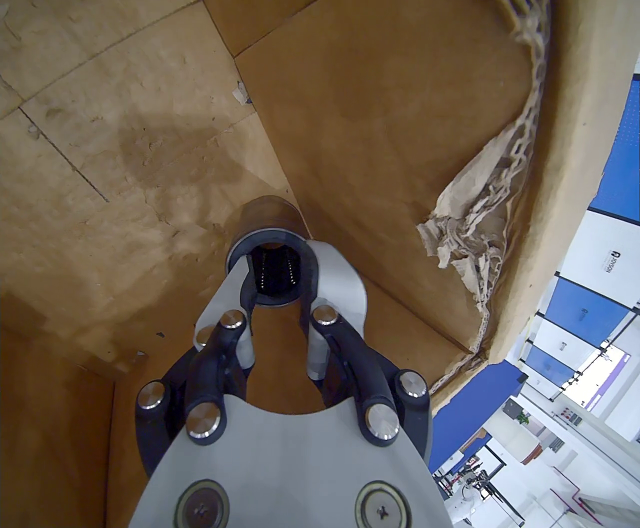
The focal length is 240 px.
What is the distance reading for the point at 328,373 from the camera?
0.080 m

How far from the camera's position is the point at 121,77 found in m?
0.122

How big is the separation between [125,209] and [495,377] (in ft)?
3.096

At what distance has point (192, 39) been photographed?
0.128 metres

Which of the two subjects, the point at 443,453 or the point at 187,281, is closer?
the point at 187,281

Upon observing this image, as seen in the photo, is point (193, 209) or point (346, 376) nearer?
point (346, 376)

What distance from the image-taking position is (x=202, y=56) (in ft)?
0.440

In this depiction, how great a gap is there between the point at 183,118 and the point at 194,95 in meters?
0.015

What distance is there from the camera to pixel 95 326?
0.579 feet

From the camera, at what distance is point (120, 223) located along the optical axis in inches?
6.07

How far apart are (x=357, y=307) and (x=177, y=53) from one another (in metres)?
0.165

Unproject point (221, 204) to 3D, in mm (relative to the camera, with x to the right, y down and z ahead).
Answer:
(-62, -39, 179)

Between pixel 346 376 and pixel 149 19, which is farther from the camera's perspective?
pixel 149 19

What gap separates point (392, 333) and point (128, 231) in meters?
0.179

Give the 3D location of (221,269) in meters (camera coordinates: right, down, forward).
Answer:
(-0.070, 0.011, 0.203)

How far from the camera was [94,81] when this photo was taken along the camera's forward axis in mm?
118

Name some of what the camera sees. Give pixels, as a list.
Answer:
- smooth linear bearing [264,220]

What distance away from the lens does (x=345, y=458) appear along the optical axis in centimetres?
6.3
